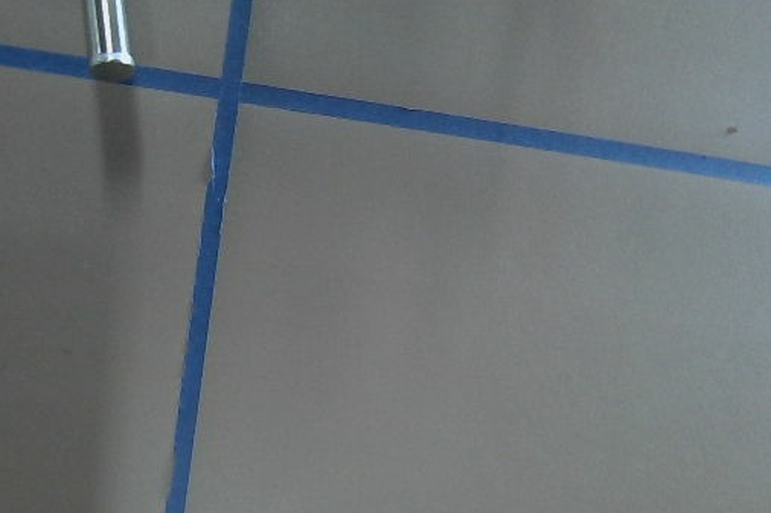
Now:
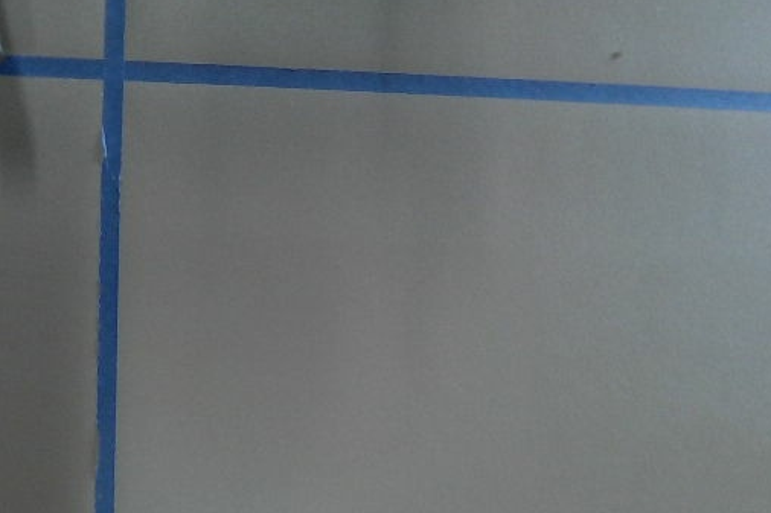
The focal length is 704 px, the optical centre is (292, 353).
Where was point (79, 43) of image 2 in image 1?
[200, 59]
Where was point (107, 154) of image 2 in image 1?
[214, 175]
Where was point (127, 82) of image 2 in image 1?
[241, 105]
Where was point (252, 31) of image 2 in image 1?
[373, 66]
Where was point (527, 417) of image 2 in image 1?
[601, 482]
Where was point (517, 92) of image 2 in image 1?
[629, 156]
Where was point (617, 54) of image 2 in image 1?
[732, 128]
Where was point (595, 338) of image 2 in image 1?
[676, 410]
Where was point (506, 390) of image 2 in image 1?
[583, 453]
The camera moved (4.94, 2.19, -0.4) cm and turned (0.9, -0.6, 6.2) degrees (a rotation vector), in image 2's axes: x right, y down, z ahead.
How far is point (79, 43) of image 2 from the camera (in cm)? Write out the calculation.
Match in image 1: (200, 59)
Lens distortion: small
Corrected for the turn = (200, 59) rotated by (-0.9, 0.6, -6.2) degrees = (178, 83)
Parallax in x = 178 − 79 = 99 px
Pixels from centre = 178 − 292 = -114 px
Depth = (focal length × move right − pixels from centre × move ahead) / parallax = (704 × 4.94 − (-114) × (-0.4)) / 99 = (3477.76 − 45.6) / 99 = 3432.16 / 99 = 34.7 cm
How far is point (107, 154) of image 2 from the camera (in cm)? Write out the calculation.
Match in image 1: (214, 175)
Lens distortion: small
Corrected for the turn = (214, 175) rotated by (-0.9, 0.6, -6.2) degrees = (204, 196)
Parallax in x = 204 − 107 = 97 px
Pixels from centre = 204 − 292 = -88 px
Depth = (focal length × move right − pixels from centre × move ahead) / parallax = (704 × 4.94 − (-88) × (-0.4)) / 97 = (3477.76 − 35.2) / 97 = 3442.56 / 97 = 35.5 cm
